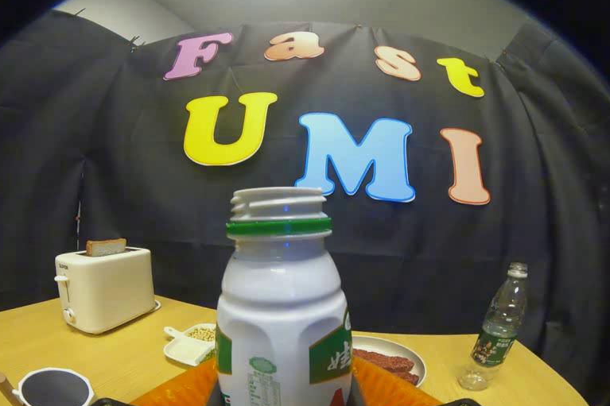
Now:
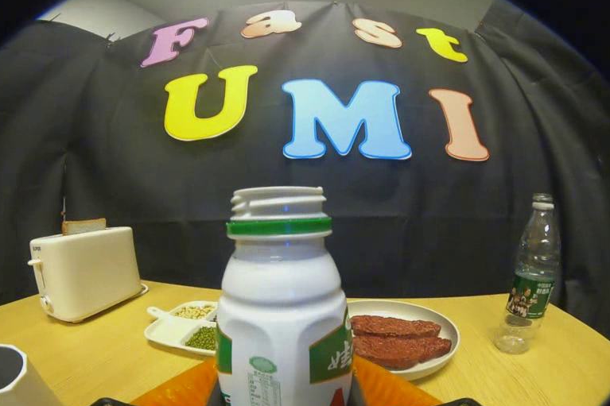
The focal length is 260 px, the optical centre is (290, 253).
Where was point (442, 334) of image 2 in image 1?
[413, 370]
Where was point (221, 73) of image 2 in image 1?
[242, 98]
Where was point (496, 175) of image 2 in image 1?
[494, 219]
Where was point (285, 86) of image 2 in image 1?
[302, 118]
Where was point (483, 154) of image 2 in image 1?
[485, 198]
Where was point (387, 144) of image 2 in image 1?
[393, 186]
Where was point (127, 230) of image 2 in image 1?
[146, 252]
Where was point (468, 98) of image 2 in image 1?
[478, 139]
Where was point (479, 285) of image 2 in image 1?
[460, 324]
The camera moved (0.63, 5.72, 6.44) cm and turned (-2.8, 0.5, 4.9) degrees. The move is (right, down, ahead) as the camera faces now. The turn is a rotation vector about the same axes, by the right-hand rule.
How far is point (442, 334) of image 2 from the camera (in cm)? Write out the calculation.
Same point in image 1: (413, 370)
Lens distortion: too large to triangulate
Depth ≈ 29.4 cm
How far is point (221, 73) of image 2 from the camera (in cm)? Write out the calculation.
Same point in image 1: (242, 98)
Lens distortion: too large to triangulate
Depth ≈ 63.2 cm
